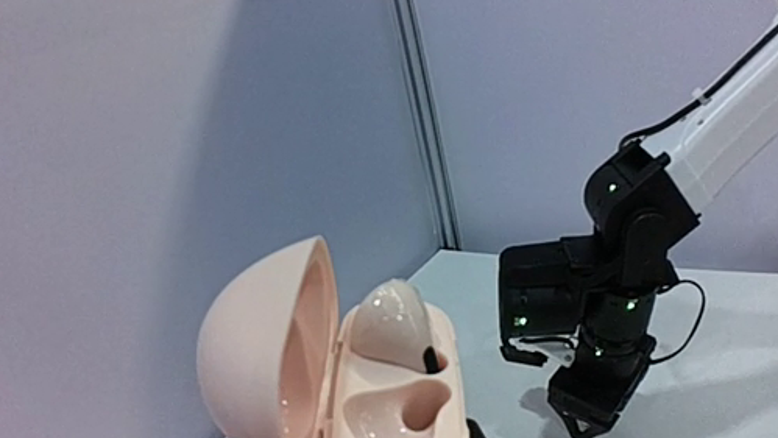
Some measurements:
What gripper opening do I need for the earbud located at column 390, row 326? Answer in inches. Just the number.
0.5
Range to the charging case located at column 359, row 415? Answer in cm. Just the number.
7.2
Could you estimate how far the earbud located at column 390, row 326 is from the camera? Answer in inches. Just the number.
3.3
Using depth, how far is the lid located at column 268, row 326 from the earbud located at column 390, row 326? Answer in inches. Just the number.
0.9
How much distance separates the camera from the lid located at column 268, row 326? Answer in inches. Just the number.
2.7
